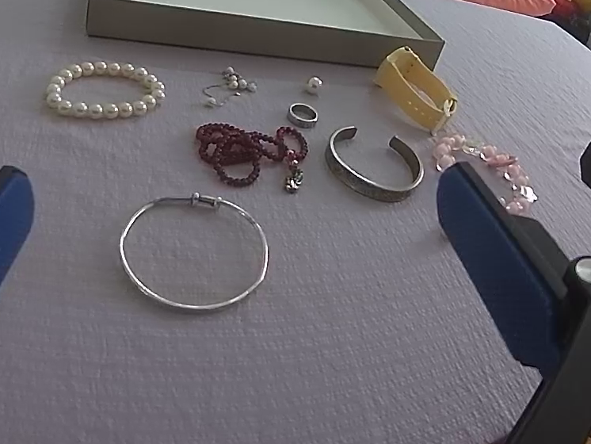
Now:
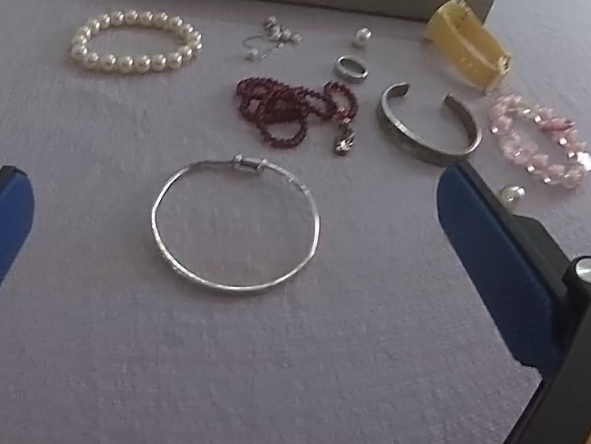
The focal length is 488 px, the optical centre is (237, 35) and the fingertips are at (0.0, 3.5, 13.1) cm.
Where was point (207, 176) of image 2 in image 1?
[169, 211]
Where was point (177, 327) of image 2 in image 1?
[144, 339]
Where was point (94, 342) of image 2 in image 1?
[72, 352]
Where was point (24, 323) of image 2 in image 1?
[11, 335]
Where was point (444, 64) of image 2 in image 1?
[392, 108]
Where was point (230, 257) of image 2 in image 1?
[189, 281]
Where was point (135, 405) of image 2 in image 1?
[108, 406]
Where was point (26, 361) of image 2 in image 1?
[13, 367]
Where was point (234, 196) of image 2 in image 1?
[193, 229]
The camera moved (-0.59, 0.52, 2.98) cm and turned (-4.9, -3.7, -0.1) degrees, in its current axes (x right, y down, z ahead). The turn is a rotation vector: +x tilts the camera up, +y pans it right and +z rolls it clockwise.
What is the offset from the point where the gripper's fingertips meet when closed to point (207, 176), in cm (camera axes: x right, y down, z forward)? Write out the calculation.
Same point in image 1: (169, 211)
Lens distortion: too large to triangulate
Estimated depth: about 21.6 cm
Right of the camera: about -1.4 cm
Down from the camera: about 6.4 cm
From the fingertips = (right, down, depth) - fingertips = (-1.4, 6.4, 21.6) - (0.0, 3.5, 13.1) = (-1.4, 2.9, 8.5) cm
Between the fingers? no
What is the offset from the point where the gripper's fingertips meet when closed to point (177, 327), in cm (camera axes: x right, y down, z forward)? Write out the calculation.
Same point in image 1: (144, 339)
Lens distortion: too large to triangulate
Estimated depth: about 15.0 cm
Right of the camera: about -2.1 cm
Down from the camera: about 10.3 cm
From the fingertips = (right, down, depth) - fingertips = (-2.1, 10.3, 15.0) - (0.0, 3.5, 13.1) = (-2.1, 6.8, 1.9) cm
Between the fingers? no
